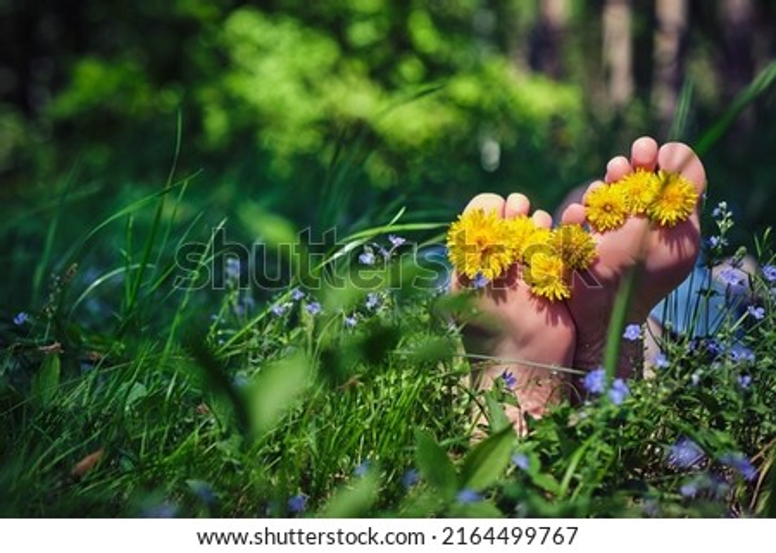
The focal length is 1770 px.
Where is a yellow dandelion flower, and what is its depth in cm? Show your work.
Location: (480, 245)
Edge pixels: (463, 214), (495, 278)
Span in pixels = √((495 − 463)² + (278 − 214)²) = 72 px
Physical span ≈ 4.6 cm
Depth = focal length × physical span ÷ span in pixels = 1770 × 4.6 ÷ 72 = 113.1 cm
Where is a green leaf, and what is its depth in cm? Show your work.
Location: (276, 391)
Edge pixels: (252, 428), (302, 355)
Span in pixels = √((302 − 252)² + (428 − 355)²) = 88 px
Physical span ≈ 4.7 cm
Depth = focal length × physical span ÷ span in pixels = 1770 × 4.7 ÷ 88 = 94.5 cm
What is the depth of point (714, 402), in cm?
108.2
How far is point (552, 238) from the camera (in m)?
1.16
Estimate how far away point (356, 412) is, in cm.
111.9
